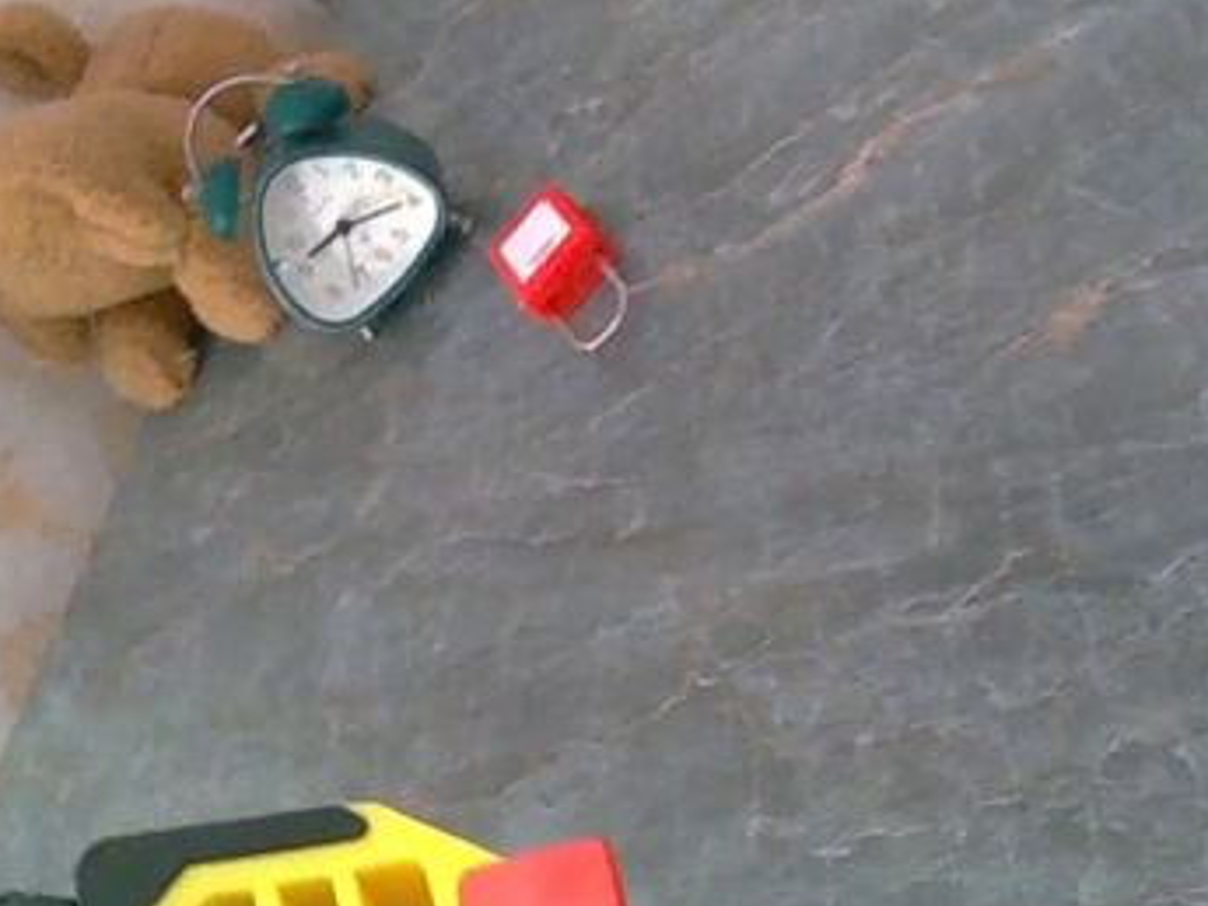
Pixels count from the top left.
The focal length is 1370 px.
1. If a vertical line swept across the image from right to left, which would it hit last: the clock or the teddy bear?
the teddy bear
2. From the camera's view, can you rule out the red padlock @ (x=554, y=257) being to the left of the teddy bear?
yes
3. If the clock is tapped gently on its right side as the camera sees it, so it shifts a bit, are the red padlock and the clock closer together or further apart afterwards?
further apart
